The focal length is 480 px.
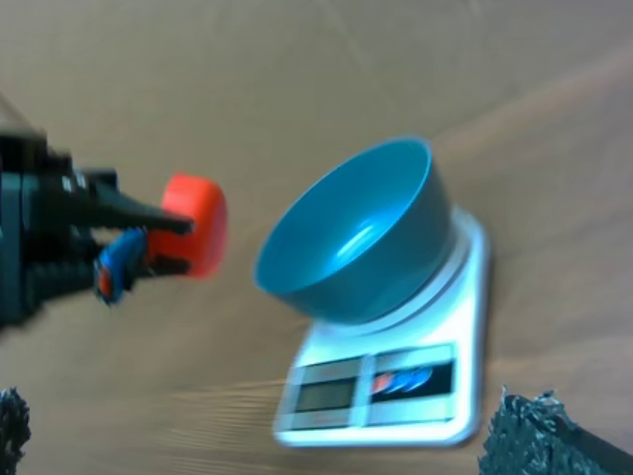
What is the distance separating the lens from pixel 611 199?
13.96 inches

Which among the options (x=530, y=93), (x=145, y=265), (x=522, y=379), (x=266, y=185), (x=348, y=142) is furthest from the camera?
(x=266, y=185)

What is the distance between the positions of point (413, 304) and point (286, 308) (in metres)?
0.219

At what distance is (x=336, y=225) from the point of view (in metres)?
0.456

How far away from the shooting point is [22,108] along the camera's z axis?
0.862 meters

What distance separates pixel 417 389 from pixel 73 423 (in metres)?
0.615

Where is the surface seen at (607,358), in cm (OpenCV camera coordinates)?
(15.3, 6.5, 27.1)

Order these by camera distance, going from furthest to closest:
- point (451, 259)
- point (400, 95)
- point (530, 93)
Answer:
point (400, 95) → point (530, 93) → point (451, 259)

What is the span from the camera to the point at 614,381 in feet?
0.852

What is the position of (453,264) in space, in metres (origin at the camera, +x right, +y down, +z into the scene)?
(0.097, 0.019, 0.359)

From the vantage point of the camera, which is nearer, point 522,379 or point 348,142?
point 522,379

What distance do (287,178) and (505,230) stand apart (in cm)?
42.7

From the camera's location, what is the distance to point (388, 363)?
340 mm

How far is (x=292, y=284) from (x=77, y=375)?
664 mm

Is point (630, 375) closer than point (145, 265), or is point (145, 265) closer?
point (145, 265)

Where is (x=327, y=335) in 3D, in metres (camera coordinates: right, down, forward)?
(0.008, 0.082, 0.405)

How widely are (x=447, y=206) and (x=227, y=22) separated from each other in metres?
0.434

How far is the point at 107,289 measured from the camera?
185mm

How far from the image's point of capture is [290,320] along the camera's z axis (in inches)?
20.17

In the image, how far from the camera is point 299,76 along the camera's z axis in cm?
64.8

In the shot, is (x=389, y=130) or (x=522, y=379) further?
(x=389, y=130)

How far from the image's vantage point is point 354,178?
0.442 meters

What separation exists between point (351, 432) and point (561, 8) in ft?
1.525
